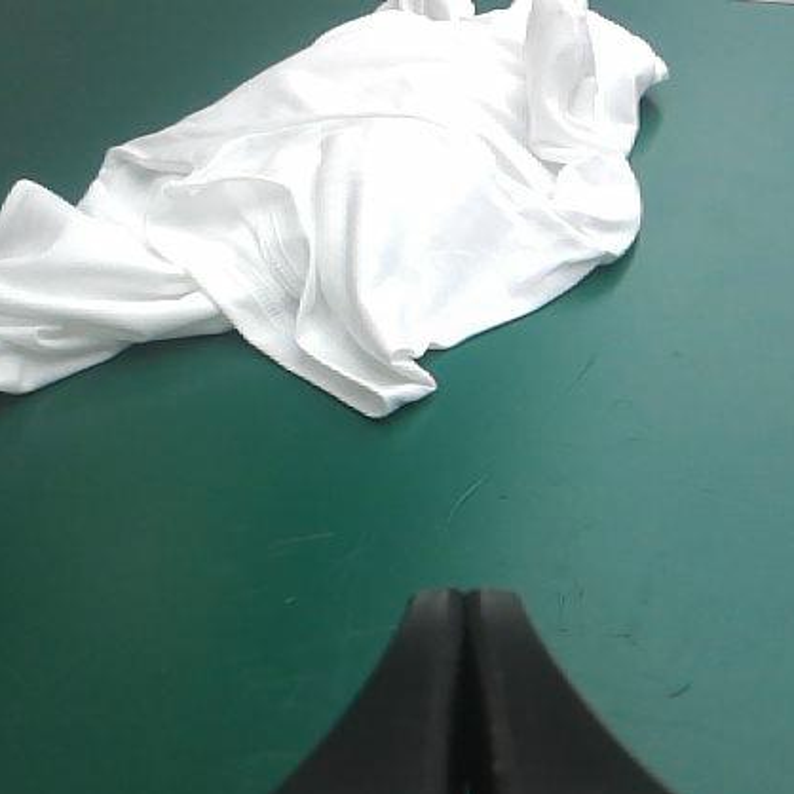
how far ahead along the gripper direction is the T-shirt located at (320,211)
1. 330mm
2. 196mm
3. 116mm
1.
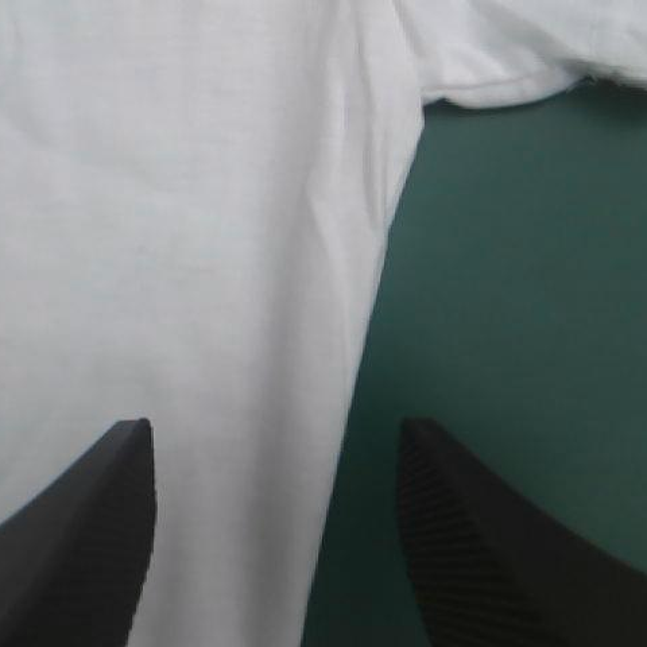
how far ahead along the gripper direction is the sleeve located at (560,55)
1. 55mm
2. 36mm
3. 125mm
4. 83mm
4.
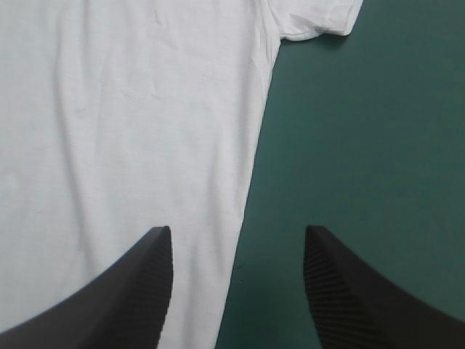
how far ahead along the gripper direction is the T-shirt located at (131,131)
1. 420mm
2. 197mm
2.
